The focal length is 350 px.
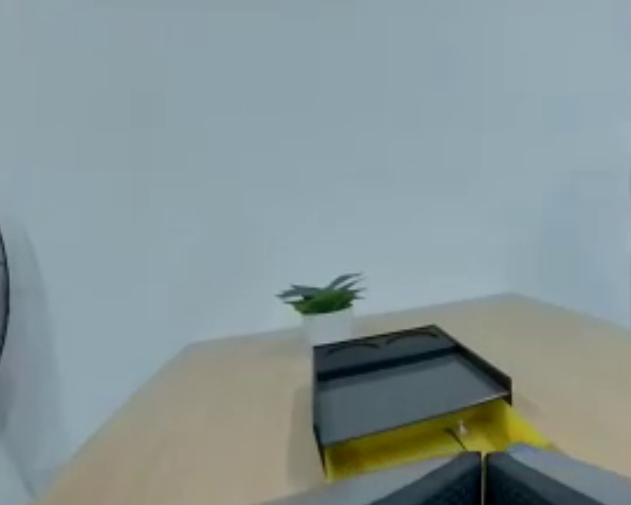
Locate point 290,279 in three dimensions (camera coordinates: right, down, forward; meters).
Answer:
(-0.069, 0.074, 1.038)

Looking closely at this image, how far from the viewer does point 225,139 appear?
1.027m

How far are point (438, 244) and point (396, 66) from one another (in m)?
0.556

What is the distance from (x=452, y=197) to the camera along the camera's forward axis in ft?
3.333

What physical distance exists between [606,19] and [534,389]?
1.538 m

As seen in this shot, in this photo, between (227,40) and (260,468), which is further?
(227,40)

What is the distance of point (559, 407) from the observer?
13.07 inches

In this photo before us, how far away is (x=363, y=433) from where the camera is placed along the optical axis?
11.82 inches

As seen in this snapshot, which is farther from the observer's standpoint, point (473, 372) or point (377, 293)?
point (377, 293)

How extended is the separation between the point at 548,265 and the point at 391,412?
3.245 feet

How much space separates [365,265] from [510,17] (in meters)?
0.988

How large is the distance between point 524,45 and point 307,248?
99.5cm

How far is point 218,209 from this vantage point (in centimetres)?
103.4

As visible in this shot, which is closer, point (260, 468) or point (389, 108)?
point (260, 468)

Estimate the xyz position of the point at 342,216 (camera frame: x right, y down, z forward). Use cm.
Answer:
(7.2, -10.2, 102.7)

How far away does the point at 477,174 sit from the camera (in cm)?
101.0

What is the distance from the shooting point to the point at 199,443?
464 mm

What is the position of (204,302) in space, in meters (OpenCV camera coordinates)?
(-0.311, 0.134, 1.046)

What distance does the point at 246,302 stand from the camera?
1044 millimetres

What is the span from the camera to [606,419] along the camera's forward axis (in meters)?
0.275

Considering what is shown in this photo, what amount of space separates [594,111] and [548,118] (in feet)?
0.771
